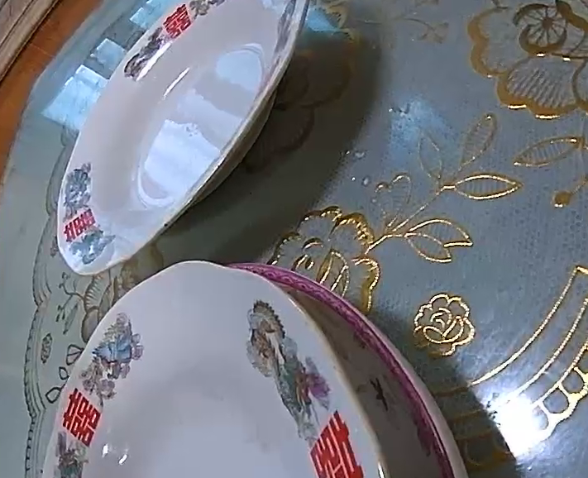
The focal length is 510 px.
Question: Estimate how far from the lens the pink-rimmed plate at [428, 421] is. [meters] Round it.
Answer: About 0.11 m

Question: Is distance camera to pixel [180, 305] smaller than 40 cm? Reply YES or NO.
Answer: YES

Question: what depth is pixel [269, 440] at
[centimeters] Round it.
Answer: About 15 cm

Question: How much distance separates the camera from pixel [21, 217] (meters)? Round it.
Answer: About 0.50 m

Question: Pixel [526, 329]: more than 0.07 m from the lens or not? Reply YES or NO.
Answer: YES

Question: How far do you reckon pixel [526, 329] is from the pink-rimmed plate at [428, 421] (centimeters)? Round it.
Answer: About 5 cm

